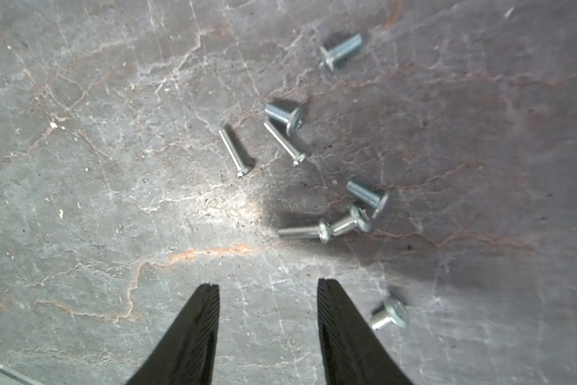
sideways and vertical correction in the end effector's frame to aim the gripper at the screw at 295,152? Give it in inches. 0.4 to the right; 1.6 up
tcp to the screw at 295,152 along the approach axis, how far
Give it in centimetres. 3.6
